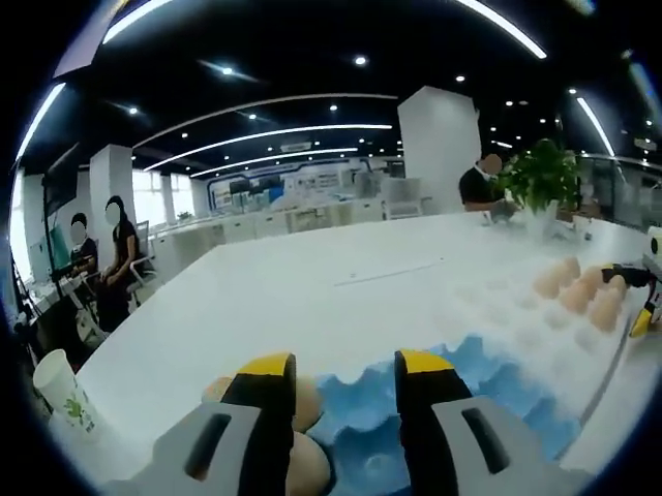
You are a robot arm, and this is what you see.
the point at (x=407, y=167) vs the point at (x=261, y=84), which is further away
the point at (x=407, y=167)

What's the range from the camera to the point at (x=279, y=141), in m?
around 4.68 m

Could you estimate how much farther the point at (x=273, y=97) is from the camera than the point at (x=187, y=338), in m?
around 2.78 m

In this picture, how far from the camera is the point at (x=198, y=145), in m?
around 3.93 m

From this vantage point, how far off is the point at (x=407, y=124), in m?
around 3.30 m

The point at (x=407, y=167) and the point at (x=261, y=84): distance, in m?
around 2.93 m

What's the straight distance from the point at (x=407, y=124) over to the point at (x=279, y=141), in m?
around 3.01 m

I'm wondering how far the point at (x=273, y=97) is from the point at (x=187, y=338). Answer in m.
around 4.08 m

